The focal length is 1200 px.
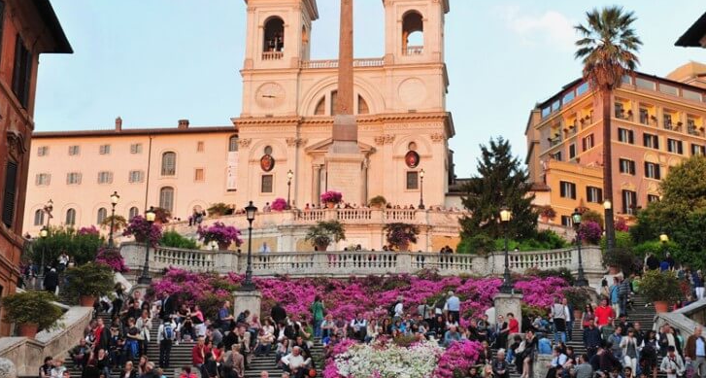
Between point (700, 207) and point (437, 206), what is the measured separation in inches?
643

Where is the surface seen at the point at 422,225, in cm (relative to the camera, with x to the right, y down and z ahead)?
(410, 216, 7017)

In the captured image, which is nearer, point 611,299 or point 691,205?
point 611,299

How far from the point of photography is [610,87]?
62.2 m

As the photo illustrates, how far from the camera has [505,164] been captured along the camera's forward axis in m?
66.5

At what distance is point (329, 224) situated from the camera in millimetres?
61114

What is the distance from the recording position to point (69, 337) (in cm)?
3176

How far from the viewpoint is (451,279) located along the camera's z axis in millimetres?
44212

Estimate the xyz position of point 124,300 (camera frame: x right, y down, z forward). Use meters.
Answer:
(-7.08, 3.47, 37.41)

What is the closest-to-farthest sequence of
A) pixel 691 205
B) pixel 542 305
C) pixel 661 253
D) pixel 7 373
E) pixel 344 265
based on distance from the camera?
pixel 7 373
pixel 542 305
pixel 344 265
pixel 661 253
pixel 691 205

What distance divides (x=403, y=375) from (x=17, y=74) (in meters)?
15.5

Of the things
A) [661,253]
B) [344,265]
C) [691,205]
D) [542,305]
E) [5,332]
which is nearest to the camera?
[5,332]

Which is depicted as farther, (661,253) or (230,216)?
(230,216)

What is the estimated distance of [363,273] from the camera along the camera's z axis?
152ft

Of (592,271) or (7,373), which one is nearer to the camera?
(7,373)

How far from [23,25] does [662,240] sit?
107ft

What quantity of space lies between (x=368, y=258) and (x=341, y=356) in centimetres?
1939

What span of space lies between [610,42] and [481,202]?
1085 cm

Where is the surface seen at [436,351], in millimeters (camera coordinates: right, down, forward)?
(1919, 3725, 27515)

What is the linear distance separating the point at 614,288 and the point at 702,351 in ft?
37.1

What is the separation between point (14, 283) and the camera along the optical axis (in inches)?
1347

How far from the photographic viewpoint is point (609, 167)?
195 feet

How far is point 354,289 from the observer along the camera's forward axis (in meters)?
44.2
